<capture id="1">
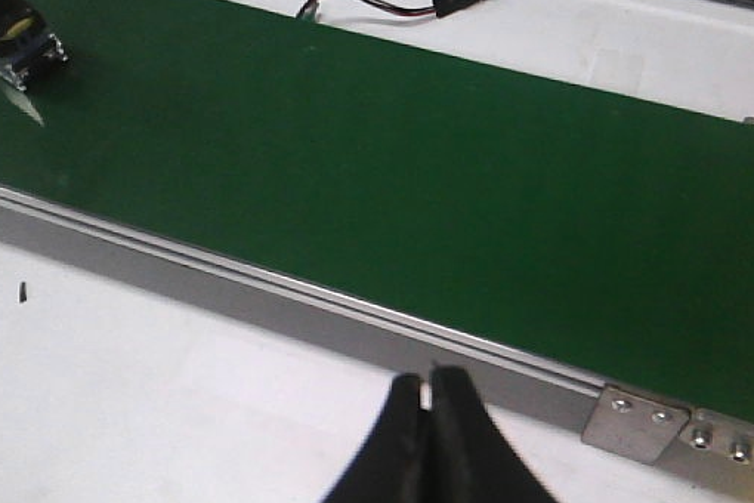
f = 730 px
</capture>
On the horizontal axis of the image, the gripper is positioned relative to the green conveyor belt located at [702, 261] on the left.
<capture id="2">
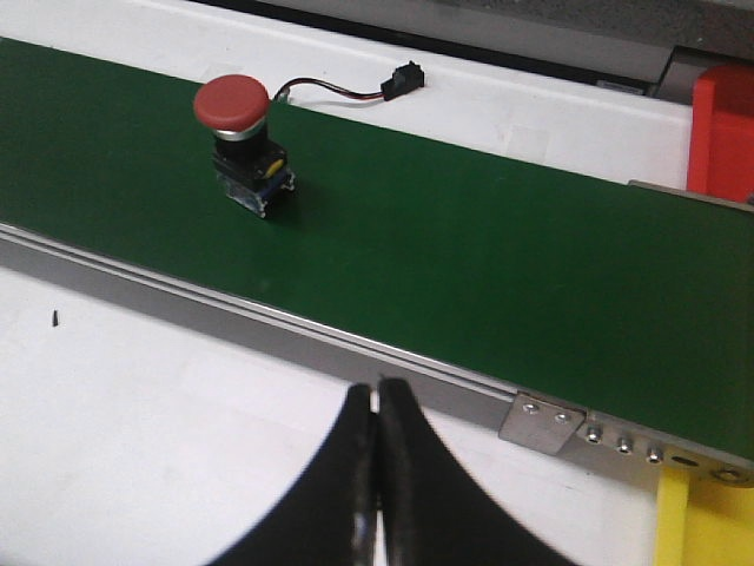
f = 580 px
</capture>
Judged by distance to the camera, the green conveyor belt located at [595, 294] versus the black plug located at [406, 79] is closer.
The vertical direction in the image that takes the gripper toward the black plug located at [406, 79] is up.
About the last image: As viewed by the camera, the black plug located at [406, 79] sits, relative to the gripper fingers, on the right.
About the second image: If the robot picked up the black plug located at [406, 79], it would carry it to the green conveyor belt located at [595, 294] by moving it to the right in the frame.
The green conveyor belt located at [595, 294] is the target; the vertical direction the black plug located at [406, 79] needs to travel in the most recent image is down.
